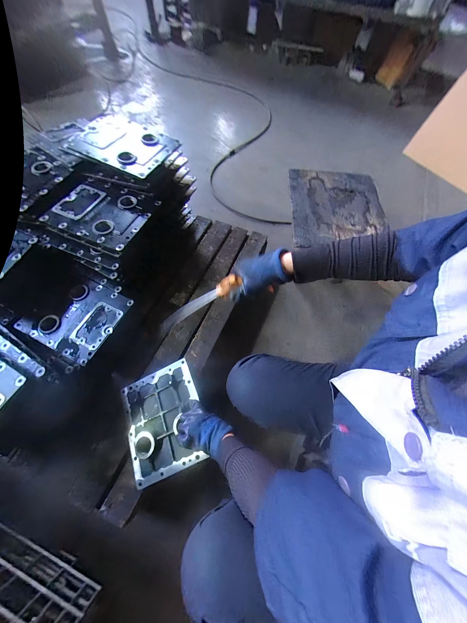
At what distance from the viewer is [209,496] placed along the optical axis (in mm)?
731

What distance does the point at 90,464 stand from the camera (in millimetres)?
541

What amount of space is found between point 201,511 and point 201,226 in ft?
3.46

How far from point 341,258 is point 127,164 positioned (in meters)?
0.65

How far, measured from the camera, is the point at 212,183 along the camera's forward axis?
1.48 m

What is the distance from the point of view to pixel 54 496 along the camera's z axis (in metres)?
0.51

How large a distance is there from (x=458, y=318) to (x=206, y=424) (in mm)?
471

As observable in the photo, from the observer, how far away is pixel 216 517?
0.31 meters

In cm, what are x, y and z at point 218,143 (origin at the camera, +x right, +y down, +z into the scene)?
(-11.6, -129.2, 164.2)

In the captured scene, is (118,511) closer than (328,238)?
Yes

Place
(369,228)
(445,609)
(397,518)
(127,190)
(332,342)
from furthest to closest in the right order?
(332,342) > (369,228) > (127,190) > (397,518) > (445,609)

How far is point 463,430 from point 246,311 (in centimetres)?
81.6

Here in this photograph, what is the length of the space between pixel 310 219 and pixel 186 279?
1.665 feet

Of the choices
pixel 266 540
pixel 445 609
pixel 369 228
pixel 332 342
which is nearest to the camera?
pixel 445 609

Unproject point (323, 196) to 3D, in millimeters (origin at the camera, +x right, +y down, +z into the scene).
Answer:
(358, -459, 850)

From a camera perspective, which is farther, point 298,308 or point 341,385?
point 298,308

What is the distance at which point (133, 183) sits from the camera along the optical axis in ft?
2.12

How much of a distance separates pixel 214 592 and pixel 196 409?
0.29 meters

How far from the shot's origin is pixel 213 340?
27.80 inches

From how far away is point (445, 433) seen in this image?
0.313 ft

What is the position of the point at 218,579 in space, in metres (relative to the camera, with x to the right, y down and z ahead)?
(-0.019, 0.331, 0.264)

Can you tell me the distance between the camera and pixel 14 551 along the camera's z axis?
41.8 cm

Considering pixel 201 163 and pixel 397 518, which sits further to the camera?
pixel 201 163
